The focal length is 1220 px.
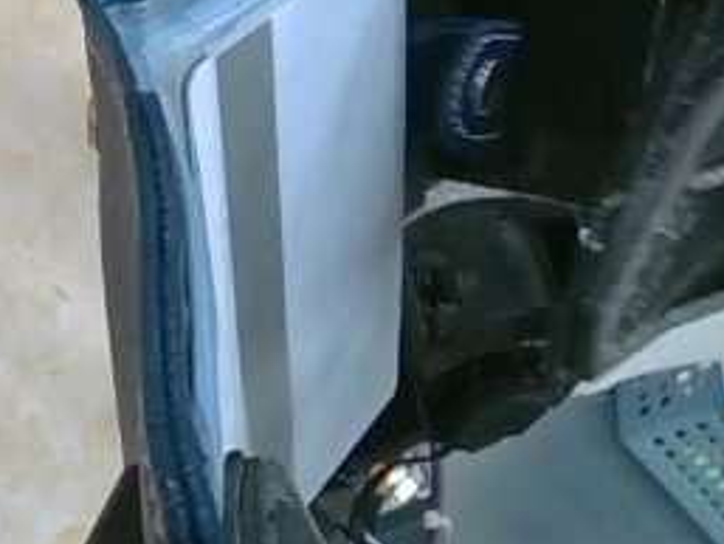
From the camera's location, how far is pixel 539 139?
0.244 meters

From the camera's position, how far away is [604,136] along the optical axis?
9.32 inches

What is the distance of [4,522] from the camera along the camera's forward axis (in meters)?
0.395

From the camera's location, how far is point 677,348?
0.492 meters

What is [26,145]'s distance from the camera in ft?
1.614

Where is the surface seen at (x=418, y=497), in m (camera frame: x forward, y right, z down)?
(0.596, 0.026, 0.110)

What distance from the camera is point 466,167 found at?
0.251 m

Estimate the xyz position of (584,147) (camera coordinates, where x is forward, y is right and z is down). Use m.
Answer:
(0.238, 0.041, -0.023)

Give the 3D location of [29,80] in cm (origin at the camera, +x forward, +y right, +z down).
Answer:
(51.3, -14.3, -8.2)

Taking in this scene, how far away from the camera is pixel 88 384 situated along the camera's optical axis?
460 millimetres

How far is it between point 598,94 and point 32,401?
265 mm

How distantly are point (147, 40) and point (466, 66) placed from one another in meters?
0.140

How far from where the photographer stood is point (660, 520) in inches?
33.33

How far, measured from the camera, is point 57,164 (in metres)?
0.502
